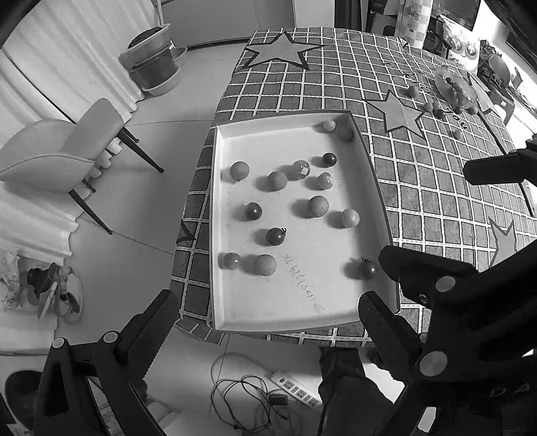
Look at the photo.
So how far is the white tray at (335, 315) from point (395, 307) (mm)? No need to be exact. 72 mm
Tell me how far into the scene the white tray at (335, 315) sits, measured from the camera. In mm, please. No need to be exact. 226 mm
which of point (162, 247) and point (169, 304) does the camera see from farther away Point (162, 247)
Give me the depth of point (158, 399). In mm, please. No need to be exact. 653 mm
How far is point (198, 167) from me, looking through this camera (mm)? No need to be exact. 326 mm
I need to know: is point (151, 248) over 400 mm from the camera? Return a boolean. True
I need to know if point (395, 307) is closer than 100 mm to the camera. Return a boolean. False
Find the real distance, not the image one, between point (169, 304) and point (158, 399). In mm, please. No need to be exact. 1093 mm
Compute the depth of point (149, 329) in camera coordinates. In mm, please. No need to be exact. 75 mm
